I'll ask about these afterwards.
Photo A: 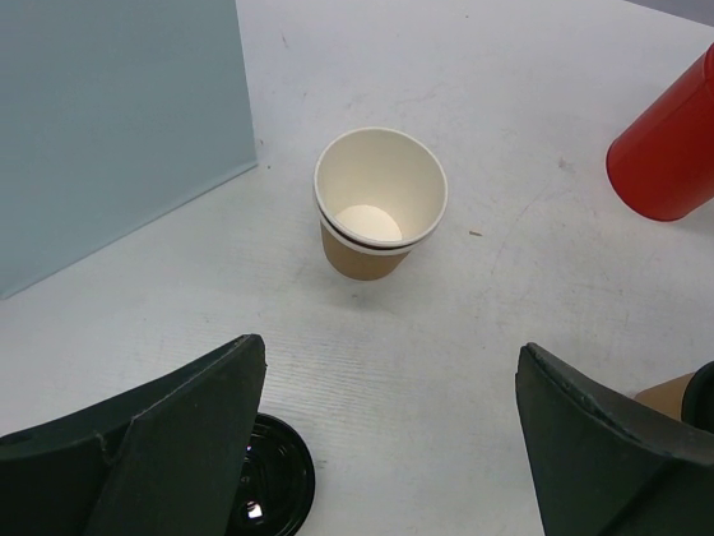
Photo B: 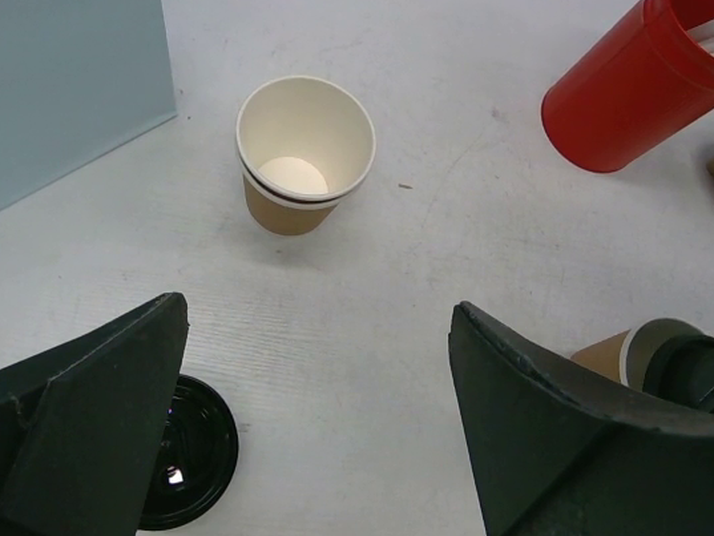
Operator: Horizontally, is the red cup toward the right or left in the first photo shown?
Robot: right
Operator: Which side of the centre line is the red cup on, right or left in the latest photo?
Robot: right
